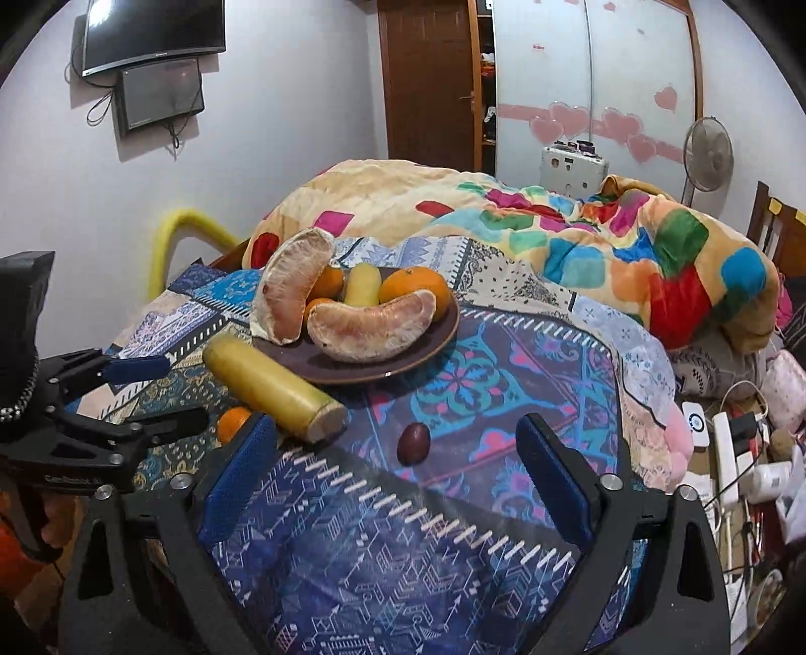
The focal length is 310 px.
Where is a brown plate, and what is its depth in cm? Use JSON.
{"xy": [433, 348], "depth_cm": 24.1}
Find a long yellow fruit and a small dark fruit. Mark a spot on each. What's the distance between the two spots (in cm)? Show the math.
Long yellow fruit: pixel (272, 386), depth: about 18.8 cm
Small dark fruit: pixel (413, 444), depth: about 18.5 cm
Gap in the image plane: about 9.6 cm
Depth gap = 18.8 - 18.5 = 0.3 cm
Distance = sqrt(gap in the image plane^2 + depth gap^2) = sqrt(9.6^2 + 0.3^2) = 9.6 cm
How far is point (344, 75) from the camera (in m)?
1.758
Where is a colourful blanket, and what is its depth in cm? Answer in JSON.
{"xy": [605, 242], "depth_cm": 53.3}
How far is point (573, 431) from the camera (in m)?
0.187
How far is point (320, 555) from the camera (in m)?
0.133
